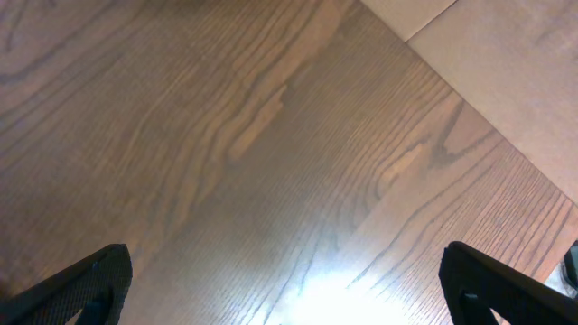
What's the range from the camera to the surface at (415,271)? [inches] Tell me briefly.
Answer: Along the camera's viewing axis, the surface at (415,271) is 15.8 inches out.
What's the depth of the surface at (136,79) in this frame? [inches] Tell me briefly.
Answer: The distance from the camera to the surface at (136,79) is 14.3 inches.
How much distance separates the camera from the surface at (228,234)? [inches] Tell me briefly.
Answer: The camera sees the surface at (228,234) at a depth of 14.8 inches.
